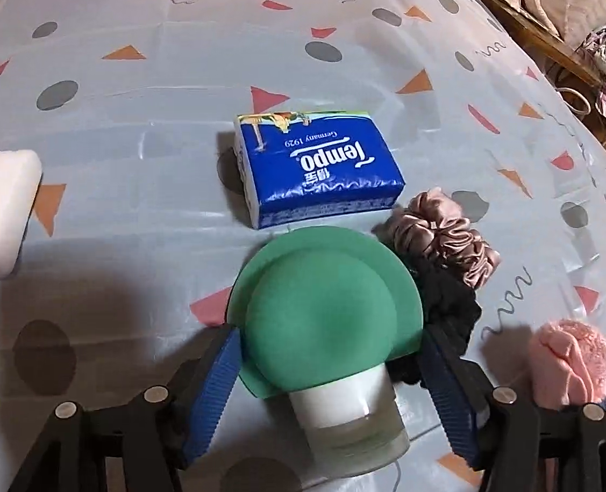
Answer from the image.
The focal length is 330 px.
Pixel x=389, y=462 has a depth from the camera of 0.092 m.
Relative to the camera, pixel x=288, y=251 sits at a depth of 0.125 m.
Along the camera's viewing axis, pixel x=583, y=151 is 0.298 m out.
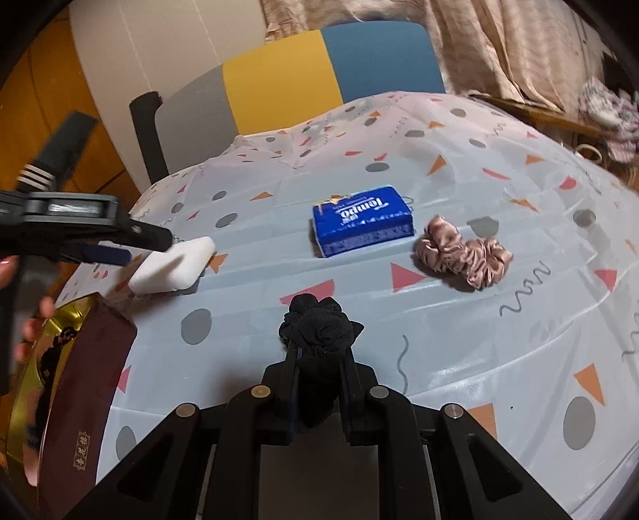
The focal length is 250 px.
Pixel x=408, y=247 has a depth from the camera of 0.175 m.
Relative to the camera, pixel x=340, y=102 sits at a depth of 0.654 m.
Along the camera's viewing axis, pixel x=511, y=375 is 0.093 m out.
